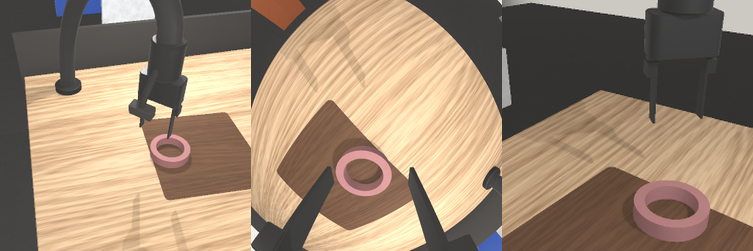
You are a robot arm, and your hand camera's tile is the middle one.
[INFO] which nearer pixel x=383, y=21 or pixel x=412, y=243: Pixel x=383, y=21.
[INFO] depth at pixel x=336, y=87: 20.0 centimetres.
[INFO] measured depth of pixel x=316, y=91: 20.0 centimetres.
